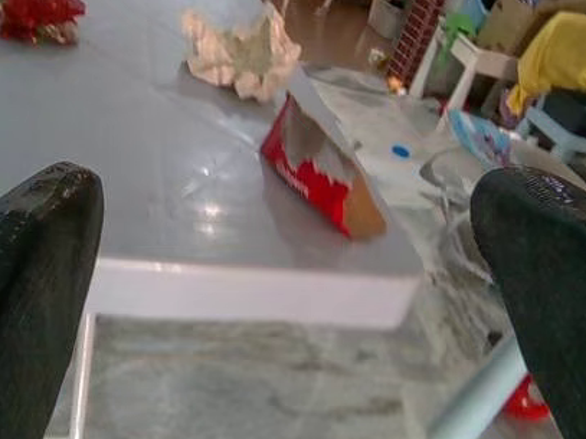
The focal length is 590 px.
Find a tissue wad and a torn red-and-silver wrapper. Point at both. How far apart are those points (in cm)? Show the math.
Tissue wad: pixel (254, 59), depth ≈ 53.2 cm
Torn red-and-silver wrapper: pixel (327, 174), depth ≈ 36.6 cm
Gap in the image plane ≈ 10.4 cm
Depth gap = 53.2 − 36.6 = 16.6 cm
Distance = √(gap in the image plane² + depth gap²) = √(10.4² + 16.6²) = 19.6 cm
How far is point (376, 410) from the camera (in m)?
1.146
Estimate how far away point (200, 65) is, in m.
0.528
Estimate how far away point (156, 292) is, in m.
0.309
